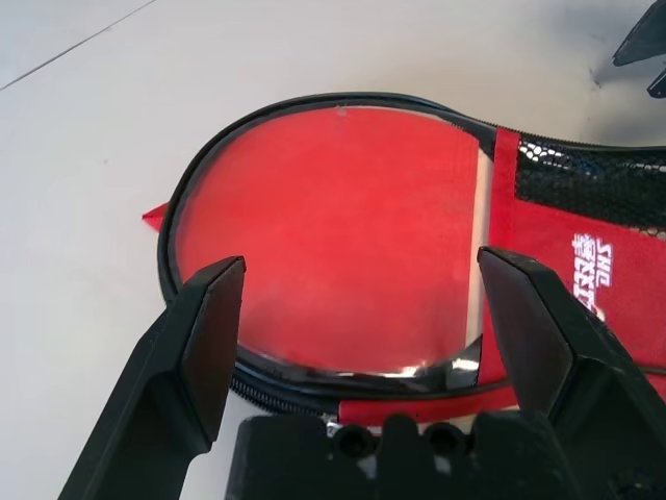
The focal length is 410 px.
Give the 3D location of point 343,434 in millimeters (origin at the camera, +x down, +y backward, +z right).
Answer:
(28, -63, 2)

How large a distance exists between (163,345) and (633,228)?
192 mm

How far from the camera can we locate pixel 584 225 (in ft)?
0.584

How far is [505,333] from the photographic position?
10.6cm

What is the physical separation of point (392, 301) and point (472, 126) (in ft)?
0.349

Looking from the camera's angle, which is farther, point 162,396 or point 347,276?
point 347,276

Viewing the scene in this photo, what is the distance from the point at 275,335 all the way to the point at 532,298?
0.107 m

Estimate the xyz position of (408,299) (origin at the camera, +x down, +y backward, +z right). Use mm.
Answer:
(20, -173, 32)

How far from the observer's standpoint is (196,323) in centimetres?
8.9

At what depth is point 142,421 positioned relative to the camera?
7.1cm

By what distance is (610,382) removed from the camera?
7.2 centimetres

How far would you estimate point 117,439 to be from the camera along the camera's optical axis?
0.065m

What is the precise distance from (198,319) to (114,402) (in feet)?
0.078

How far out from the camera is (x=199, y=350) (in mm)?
88

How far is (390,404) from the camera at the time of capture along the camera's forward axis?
0.502ft

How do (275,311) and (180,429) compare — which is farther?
(275,311)

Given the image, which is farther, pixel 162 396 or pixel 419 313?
pixel 419 313

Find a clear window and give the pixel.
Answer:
[334, 228]
